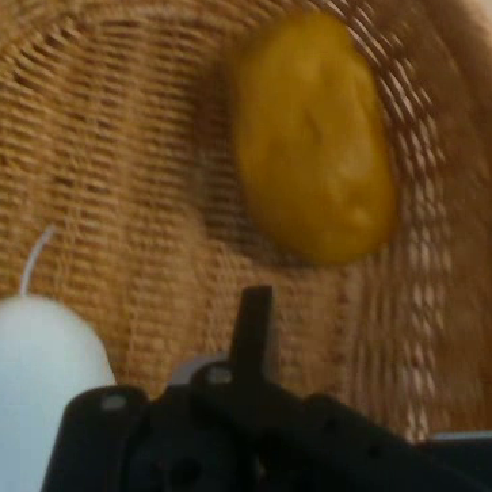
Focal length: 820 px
**Question:** Camera's view: is leftward or rightward the way to push the radish at x=19, y=385 so it ends up touching the potato at x=315, y=132?
A) rightward
B) leftward
**Answer:** A

**Question:** Would the radish at x=19, y=385 be on the left or right hand side of a person looking over the camera's shoulder?
A) right
B) left
**Answer:** B

